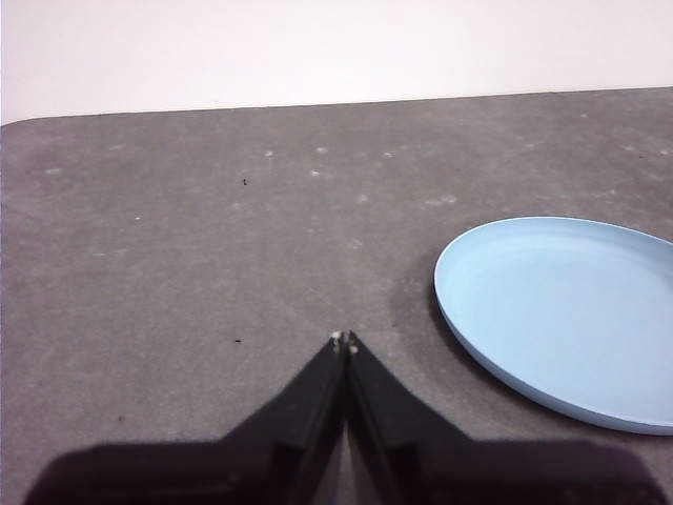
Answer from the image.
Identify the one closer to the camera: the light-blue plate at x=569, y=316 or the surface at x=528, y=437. surface at x=528, y=437
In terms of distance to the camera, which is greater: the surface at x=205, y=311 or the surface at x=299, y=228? surface at x=299, y=228
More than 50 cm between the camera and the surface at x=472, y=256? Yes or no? No
